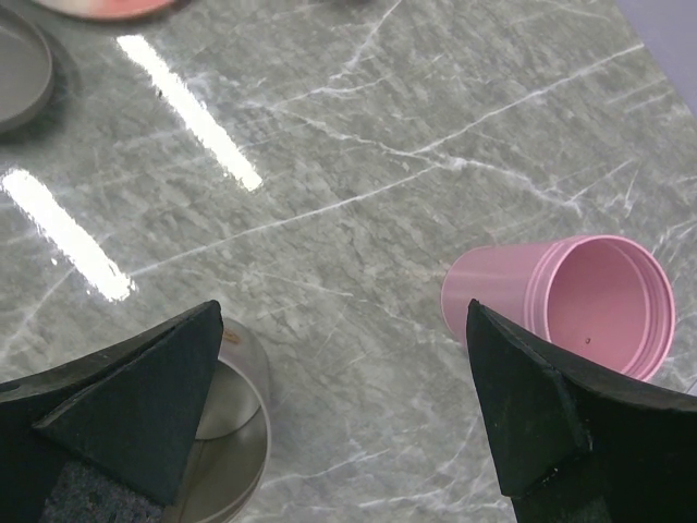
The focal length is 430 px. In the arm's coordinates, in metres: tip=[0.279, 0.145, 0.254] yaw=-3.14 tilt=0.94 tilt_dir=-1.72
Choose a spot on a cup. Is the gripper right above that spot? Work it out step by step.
Cup: pixel (594, 294)
Spot straight below the gripper: (297, 292)
Offset right in the picture ≈ 0.242 m
Offset up in the picture ≈ 0.000 m
Picture right, in the arm's axes = (cos(yaw), sin(yaw)) = (cos(-3.14), sin(-3.14)) = (-1.000, -0.002)
Picture up, in the arm's axes = (-sin(yaw), cos(yaw)) = (0.002, -1.000)
Move = offset right × picture right + offset up × picture up = 0.242 × (-1.000, -0.002) + 0.000 × (0.002, -1.000) = (-0.242, 0.000) m
Target = tip + move = (0.279, 0.145) + (-0.242, 0.000) = (0.037, 0.145) m
Distance to move = √((-0.242)² + 0.000²) = 0.242 m
Lined up (within 0.02 m)? 0.242 ≥ 0.02, so no
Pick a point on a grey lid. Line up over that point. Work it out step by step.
Grey lid: pixel (25, 53)
Spot straight below the gripper: (297, 292)
Offset right in the picture ≈ -0.222 m
Offset up in the picture ≈ 0.192 m
Picture right, in the arm's axes = (cos(yaw), sin(yaw)) = (cos(-3.14), sin(-3.14)) = (-1.000, -0.002)
Picture up, in the arm's axes = (-sin(yaw), cos(yaw)) = (0.002, -1.000)
Move = offset right × picture right + offset up × picture up = -0.222 × (-1.000, -0.002) + 0.192 × (0.002, -1.000) = (0.222, -0.192) m
Target = tip + move = (0.279, 0.145) + (0.222, -0.192) = (0.501, -0.047) m
Distance to move = √(0.222² + (-0.192)²) = 0.294 m
Lined up to begin with (within 0.02 m)? 0.294 ≥ 0.02, so no
